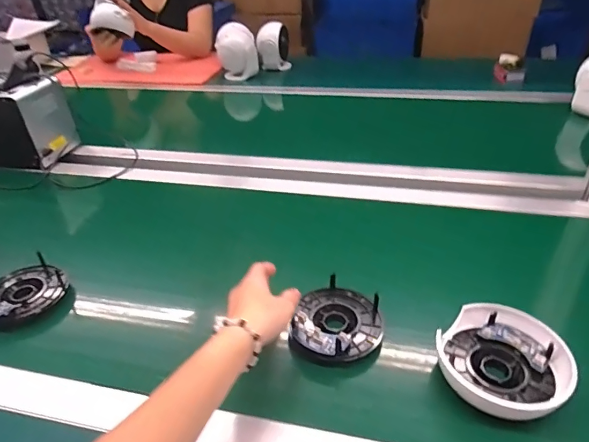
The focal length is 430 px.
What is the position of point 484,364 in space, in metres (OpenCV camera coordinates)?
(0.188, 0.142, 0.425)

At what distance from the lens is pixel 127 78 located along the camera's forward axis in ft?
4.970

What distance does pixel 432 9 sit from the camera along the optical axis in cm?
232.8

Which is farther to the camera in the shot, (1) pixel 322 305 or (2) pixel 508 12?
(2) pixel 508 12

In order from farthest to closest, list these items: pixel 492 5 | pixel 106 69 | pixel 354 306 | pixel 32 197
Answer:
1. pixel 492 5
2. pixel 106 69
3. pixel 32 197
4. pixel 354 306

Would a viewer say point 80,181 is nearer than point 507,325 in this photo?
No

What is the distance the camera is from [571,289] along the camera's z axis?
760mm

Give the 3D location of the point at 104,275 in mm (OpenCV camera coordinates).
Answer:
(-462, 132, 1044)

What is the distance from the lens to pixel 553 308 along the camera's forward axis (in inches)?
31.48

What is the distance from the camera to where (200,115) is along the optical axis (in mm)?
1593

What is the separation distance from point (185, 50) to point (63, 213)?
0.895m

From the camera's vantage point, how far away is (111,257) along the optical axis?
1038 millimetres

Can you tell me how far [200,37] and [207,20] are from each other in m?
0.064

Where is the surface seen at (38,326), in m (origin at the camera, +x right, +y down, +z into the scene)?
(-0.307, 0.127, 0.514)

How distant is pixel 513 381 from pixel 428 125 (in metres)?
1.003

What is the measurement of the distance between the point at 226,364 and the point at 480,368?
0.254 metres

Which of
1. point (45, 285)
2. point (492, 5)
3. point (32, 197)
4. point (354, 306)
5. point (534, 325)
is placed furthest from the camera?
point (492, 5)

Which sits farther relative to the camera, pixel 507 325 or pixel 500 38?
pixel 500 38

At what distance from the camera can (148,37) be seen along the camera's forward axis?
1461mm

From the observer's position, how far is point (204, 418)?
309 mm

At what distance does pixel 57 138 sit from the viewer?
885mm

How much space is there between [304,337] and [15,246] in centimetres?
76.2

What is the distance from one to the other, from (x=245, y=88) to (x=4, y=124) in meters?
0.732
